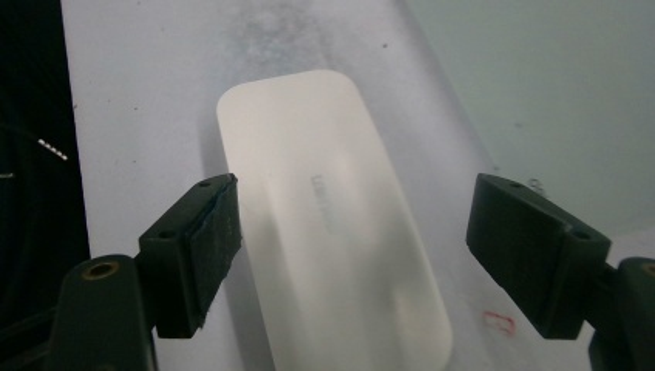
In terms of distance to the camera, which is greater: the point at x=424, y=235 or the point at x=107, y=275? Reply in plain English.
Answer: The point at x=424, y=235 lies farther out.
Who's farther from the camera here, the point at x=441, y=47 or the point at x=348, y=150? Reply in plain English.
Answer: The point at x=441, y=47, I'd say.
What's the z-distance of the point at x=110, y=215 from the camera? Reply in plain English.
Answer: That's 145 millimeters.
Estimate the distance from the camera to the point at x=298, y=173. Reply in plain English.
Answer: Approximately 140 millimeters.
